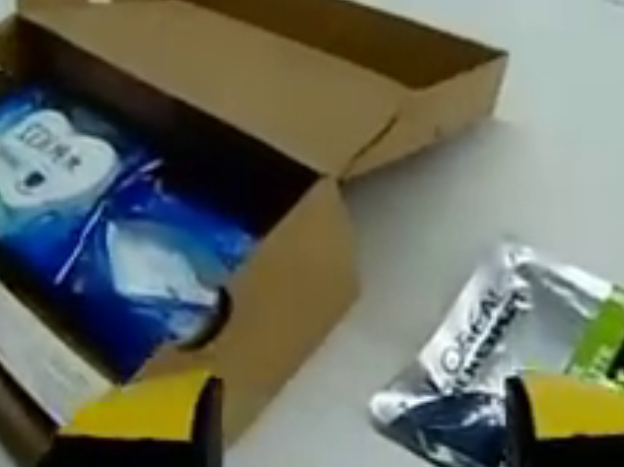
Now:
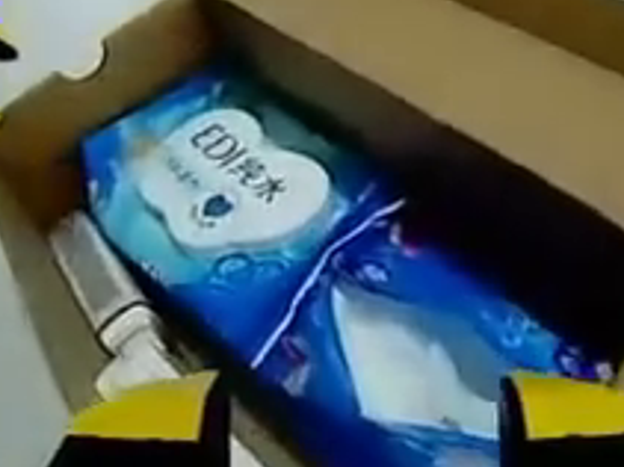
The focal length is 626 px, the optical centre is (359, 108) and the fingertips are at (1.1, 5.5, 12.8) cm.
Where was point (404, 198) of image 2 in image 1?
[161, 158]
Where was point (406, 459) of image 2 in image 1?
[147, 323]
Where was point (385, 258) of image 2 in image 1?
[149, 201]
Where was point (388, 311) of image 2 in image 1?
[146, 234]
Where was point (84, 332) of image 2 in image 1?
out of view
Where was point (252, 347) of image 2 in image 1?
[55, 270]
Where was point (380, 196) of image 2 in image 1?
[145, 158]
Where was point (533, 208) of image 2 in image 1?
[237, 151]
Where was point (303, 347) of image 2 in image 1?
[86, 262]
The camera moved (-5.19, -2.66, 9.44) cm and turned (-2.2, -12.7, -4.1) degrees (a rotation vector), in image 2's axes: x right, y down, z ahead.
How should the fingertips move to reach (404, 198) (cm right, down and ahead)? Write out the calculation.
Same point in image 1: (161, 158)
Lens distortion: too large to triangulate
Depth ≈ 25.0 cm
Right of the camera = (x − centre x) × depth / focal length = (404 − 359) × 25.0 / 626 = 1.8 cm
Down from the camera = (y − centre y) × depth / focal length = (198 − 108) × 25.0 / 626 = 3.6 cm
Offset = (right, down, depth) − fingertips = (1.8, 3.6, 25.0) − (1.1, 5.5, 12.8) = (0.7, -1.9, 12.2) cm
Between the fingers? no
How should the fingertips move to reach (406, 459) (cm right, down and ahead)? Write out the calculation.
Same point in image 1: (147, 323)
Lens distortion: too large to triangulate
Depth ≈ 15.8 cm
Right of the camera ≈ 1.3 cm
Down from the camera ≈ 10.1 cm
Offset = (right, down, depth) − fingertips = (1.3, 10.1, 15.8) − (1.1, 5.5, 12.8) = (0.2, 4.6, 3.0) cm
Between the fingers? no
